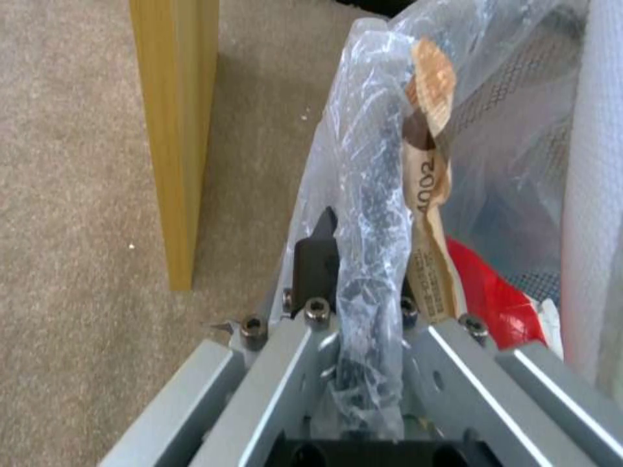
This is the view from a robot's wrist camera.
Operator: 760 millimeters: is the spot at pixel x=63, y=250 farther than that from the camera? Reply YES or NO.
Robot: NO
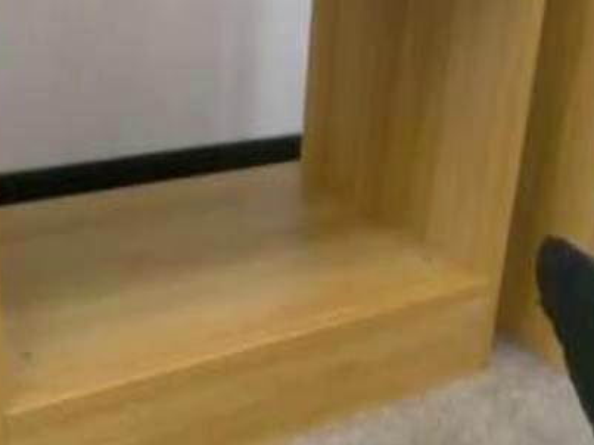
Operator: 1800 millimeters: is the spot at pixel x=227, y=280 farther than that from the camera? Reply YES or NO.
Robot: NO
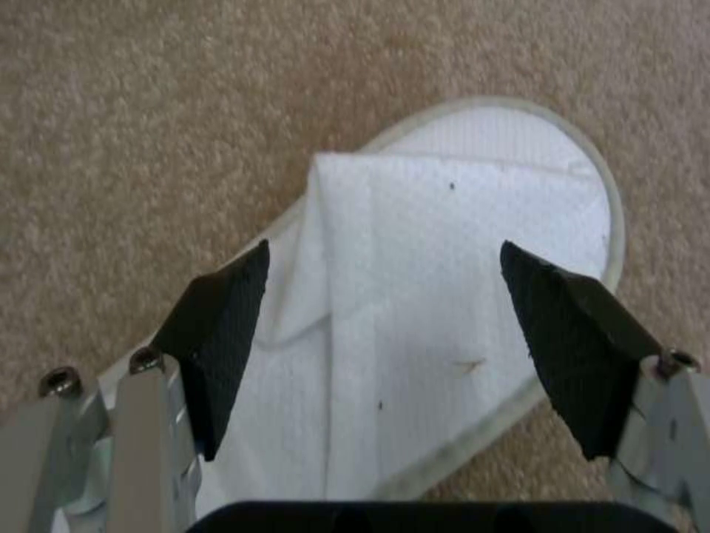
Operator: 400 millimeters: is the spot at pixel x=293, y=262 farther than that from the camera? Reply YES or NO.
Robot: NO
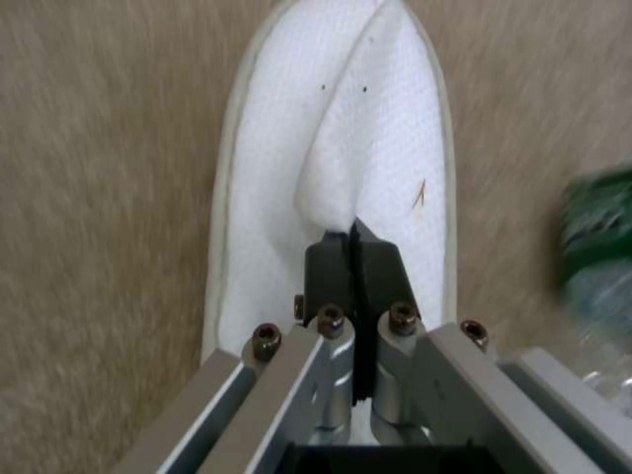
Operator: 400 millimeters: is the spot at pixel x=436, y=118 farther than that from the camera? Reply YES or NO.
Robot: NO
